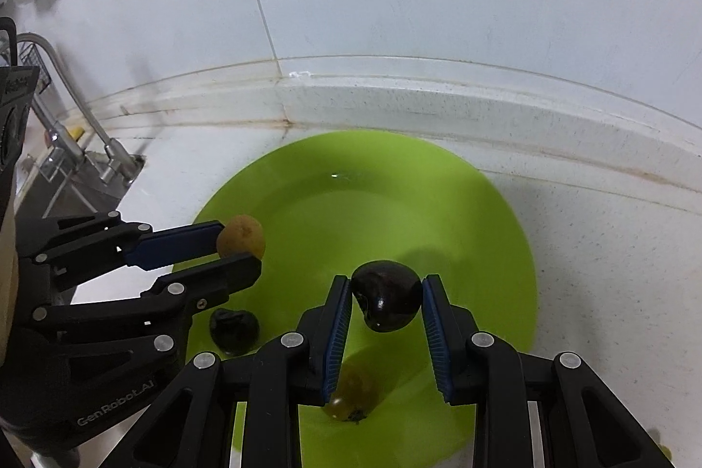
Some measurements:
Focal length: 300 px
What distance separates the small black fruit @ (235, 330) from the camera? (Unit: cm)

The small black fruit @ (235, 330) lies at roughly 12.8 cm from the camera.

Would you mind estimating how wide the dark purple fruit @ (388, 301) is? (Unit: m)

The dark purple fruit @ (388, 301) has a width of 0.026 m.

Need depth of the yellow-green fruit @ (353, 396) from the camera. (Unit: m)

The camera is separated from the yellow-green fruit @ (353, 396) by 0.107 m.

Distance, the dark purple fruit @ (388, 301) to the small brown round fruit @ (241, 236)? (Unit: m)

Between the dark purple fruit @ (388, 301) and the small brown round fruit @ (241, 236), the distance is 0.081 m.

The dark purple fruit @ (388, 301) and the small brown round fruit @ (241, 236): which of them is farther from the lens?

For the dark purple fruit @ (388, 301) versus the small brown round fruit @ (241, 236), the deeper object is the small brown round fruit.

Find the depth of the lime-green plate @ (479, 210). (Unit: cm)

The range from the camera to the lime-green plate @ (479, 210) is 17.0 cm.

